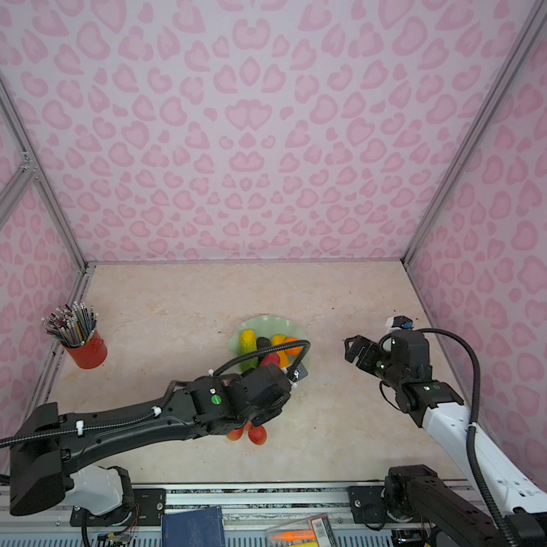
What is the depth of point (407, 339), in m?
0.635
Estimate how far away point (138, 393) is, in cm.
92.6
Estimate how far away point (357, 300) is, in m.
1.135
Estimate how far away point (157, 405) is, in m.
0.483
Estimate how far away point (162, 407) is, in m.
0.483
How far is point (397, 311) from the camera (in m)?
1.100
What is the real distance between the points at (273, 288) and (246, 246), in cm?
18.5
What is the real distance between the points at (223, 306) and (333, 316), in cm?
35.4
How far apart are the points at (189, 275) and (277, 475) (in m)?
0.684
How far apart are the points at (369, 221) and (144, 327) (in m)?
0.817
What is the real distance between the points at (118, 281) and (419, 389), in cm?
95.8
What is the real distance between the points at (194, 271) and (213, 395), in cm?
73.2
